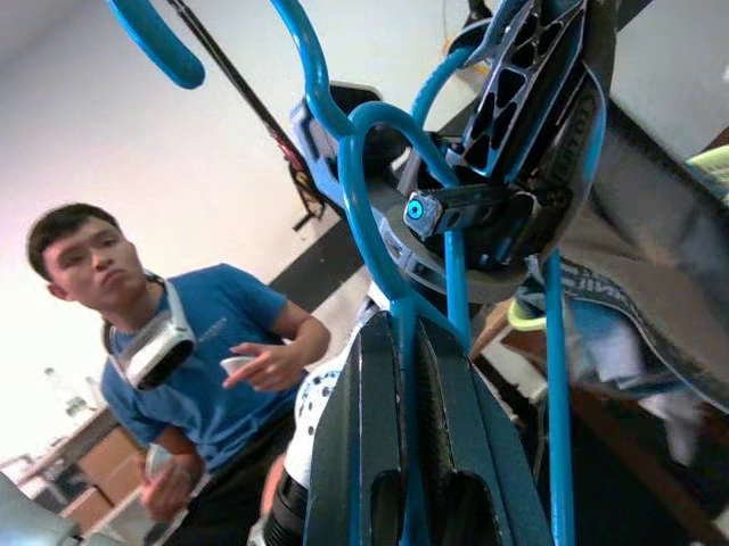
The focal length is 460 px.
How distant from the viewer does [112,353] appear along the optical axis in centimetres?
102.2

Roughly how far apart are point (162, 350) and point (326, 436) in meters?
0.972

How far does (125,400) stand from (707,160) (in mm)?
1151

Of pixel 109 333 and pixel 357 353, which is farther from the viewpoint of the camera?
pixel 109 333

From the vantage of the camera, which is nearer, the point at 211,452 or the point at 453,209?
the point at 453,209

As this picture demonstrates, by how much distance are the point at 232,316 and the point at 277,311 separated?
0.331 feet

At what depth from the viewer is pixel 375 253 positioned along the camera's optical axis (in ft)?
0.333

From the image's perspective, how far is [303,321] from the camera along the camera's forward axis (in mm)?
1084

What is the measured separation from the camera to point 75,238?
90.7 centimetres

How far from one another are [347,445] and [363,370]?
0.014 meters

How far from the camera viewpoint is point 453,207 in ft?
0.377

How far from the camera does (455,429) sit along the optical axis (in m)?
0.069

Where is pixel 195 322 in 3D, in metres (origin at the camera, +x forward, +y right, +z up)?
(1.015, -0.380, -0.138)

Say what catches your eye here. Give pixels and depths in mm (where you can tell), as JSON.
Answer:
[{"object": "person", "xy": [199, 364], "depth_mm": 1006}, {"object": "hanger", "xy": [355, 203]}]

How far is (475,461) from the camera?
65 millimetres

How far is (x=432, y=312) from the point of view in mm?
100

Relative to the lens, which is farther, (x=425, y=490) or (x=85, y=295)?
(x=85, y=295)

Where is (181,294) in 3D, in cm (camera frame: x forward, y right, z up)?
(103.0, -41.6, -7.6)
